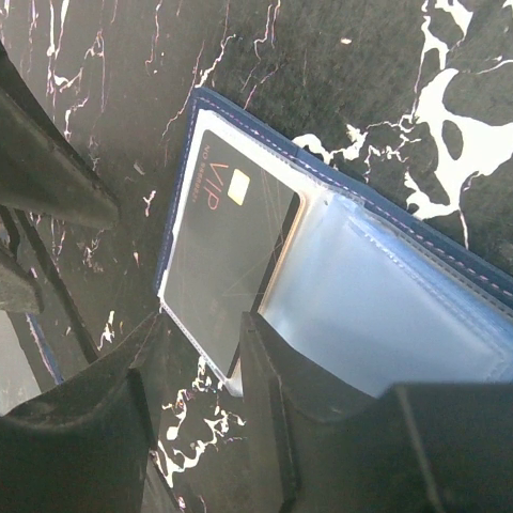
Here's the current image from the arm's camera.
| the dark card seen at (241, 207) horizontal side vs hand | right |
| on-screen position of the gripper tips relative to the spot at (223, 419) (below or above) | above |
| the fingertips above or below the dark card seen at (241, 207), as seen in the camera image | below |
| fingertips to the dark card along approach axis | 3.7cm |
